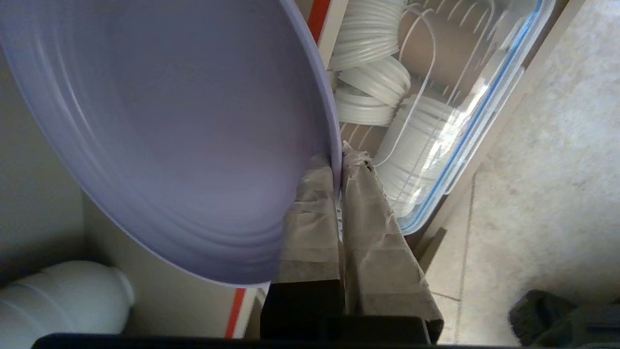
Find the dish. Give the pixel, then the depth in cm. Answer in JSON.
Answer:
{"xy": [169, 121], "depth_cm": 21.4}

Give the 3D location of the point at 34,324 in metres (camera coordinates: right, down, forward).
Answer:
(-0.249, 0.133, 0.281)

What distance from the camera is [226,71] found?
172 mm

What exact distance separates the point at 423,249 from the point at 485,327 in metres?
0.295

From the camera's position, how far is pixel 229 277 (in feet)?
0.624

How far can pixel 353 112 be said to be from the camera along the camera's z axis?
15.35 inches

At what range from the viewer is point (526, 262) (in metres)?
0.598

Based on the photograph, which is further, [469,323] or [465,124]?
[469,323]

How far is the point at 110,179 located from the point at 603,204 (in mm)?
689

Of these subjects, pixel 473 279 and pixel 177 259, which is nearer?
pixel 177 259

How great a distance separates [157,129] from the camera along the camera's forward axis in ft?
0.719

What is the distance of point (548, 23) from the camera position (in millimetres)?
401

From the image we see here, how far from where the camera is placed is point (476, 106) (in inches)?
11.69

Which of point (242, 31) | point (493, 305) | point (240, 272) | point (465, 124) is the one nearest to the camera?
point (242, 31)

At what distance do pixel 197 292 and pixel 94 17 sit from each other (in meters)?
0.241

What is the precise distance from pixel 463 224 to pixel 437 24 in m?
0.445

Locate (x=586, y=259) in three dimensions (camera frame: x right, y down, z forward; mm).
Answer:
(483, 145, 542)

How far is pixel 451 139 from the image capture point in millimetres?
323

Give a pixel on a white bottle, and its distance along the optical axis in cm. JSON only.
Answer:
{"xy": [63, 296], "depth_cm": 31.0}
